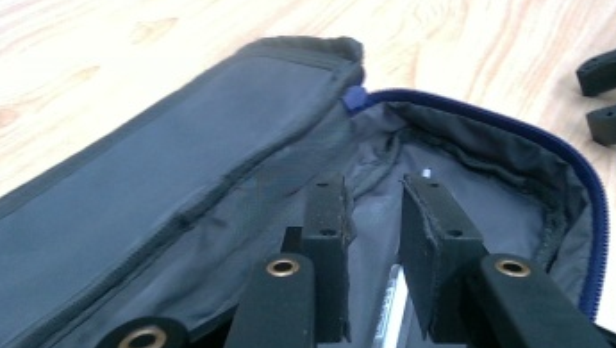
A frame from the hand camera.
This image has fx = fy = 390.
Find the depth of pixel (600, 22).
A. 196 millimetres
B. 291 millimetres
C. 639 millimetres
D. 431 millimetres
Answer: B. 291 millimetres
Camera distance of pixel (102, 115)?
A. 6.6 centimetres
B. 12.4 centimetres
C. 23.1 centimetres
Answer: C. 23.1 centimetres
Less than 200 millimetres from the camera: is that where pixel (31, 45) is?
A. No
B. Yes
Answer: A. No
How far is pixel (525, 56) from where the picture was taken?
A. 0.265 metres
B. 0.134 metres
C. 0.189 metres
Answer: A. 0.265 metres
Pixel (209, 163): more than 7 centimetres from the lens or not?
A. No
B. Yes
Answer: B. Yes
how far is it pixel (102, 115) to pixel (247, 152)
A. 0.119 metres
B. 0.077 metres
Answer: A. 0.119 metres
